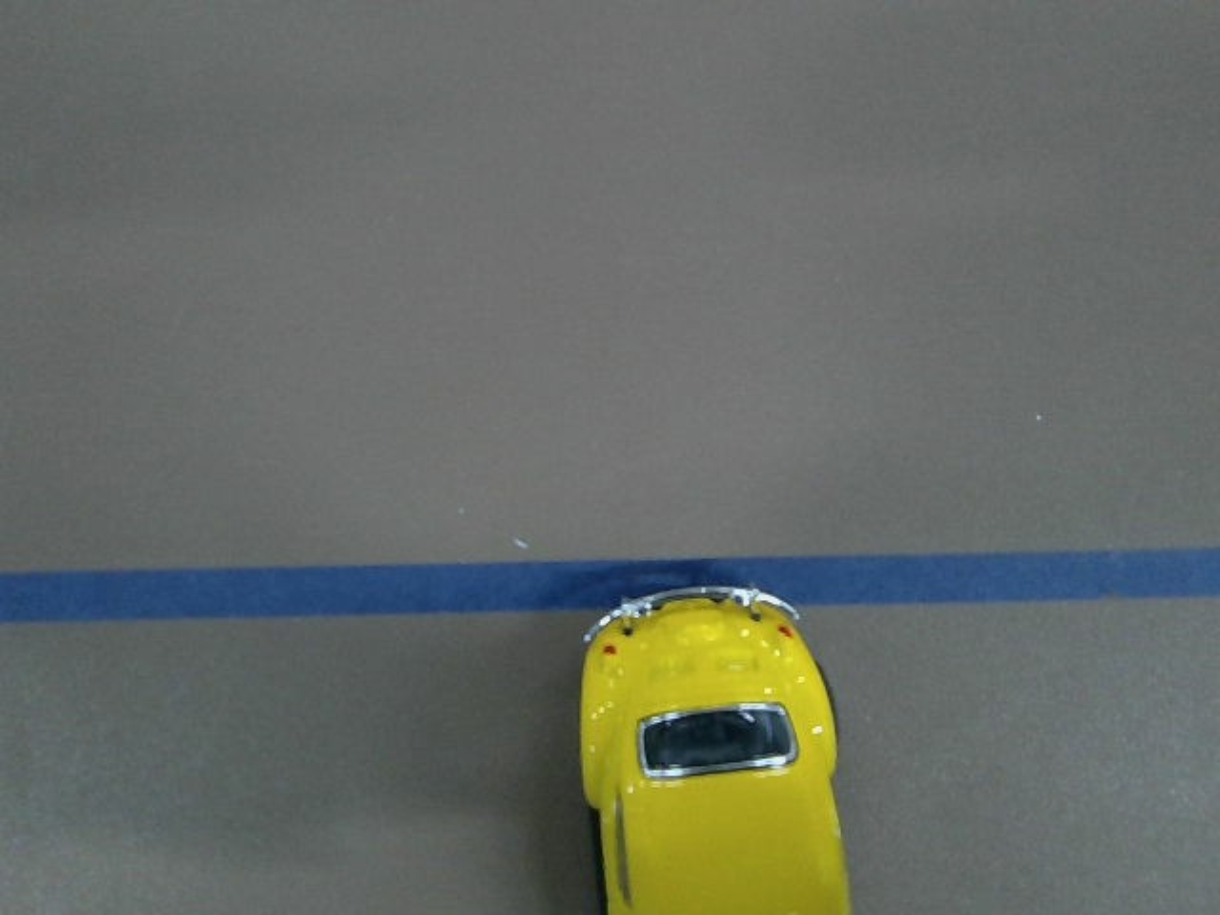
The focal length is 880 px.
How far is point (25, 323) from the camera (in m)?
0.19
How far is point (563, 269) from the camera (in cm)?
19.1
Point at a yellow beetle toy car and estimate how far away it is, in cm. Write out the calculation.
Position in the image: (710, 742)
Opposite edges: (581, 765), (836, 745)
Size in the image = sqrt((836 - 581)^2 + (765 - 745)^2) = 256 px
Actual size: about 4.1 cm
Depth = focal length * actual size / size in the image = 880 * 4.1 / 256 = 14.1 cm
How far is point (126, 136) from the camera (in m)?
0.20
